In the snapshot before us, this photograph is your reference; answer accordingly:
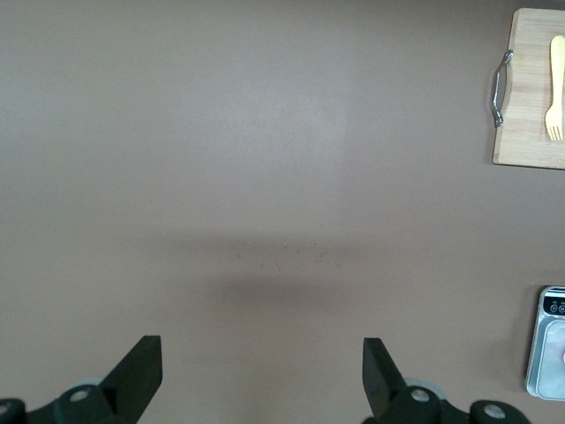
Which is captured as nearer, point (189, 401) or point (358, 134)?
point (358, 134)

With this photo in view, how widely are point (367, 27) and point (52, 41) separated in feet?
1.633

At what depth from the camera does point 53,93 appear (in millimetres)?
545

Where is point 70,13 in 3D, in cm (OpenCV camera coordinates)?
(-33.5, -31.5, 52.9)

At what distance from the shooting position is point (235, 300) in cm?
59.4

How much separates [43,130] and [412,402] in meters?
0.654

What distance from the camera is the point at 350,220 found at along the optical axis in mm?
578

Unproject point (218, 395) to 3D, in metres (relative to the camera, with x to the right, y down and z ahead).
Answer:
(-0.121, 0.325, 0.616)

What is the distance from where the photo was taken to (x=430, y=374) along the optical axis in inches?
24.24

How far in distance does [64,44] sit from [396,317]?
709 mm

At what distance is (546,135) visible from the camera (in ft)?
1.825

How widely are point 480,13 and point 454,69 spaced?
0.092 meters

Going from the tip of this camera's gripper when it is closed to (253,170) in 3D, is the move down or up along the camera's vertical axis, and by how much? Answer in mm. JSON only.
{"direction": "up", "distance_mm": 138}

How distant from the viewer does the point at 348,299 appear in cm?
59.6

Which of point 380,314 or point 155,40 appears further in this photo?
point 380,314

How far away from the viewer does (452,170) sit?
56.9 centimetres

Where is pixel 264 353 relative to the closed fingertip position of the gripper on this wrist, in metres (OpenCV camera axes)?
(-0.027, 0.183, 0.443)

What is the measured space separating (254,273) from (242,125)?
24.7cm

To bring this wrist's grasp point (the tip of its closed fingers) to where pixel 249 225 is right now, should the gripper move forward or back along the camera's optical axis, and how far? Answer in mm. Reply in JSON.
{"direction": "forward", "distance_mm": 413}

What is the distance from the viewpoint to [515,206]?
0.578 meters

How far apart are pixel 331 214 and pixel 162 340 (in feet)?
1.213

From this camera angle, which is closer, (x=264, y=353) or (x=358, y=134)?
(x=358, y=134)

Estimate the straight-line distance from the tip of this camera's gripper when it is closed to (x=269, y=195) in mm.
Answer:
418

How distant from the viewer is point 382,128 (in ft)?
1.831

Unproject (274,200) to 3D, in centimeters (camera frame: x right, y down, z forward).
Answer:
(-1.9, -2.5, 57.2)
